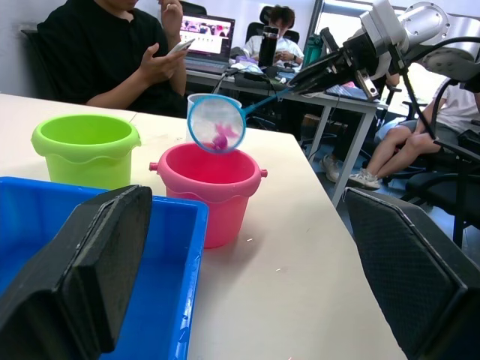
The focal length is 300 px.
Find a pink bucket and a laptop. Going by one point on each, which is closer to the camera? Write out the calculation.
Pink bucket: pixel (211, 185), depth ≈ 27.0 cm
Laptop: pixel (212, 31), depth ≈ 133.4 cm
Compare the depths: 27.0 < 133.4
Answer: pink bucket
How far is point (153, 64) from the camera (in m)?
0.887
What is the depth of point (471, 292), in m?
0.055
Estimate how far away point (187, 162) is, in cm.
34.5
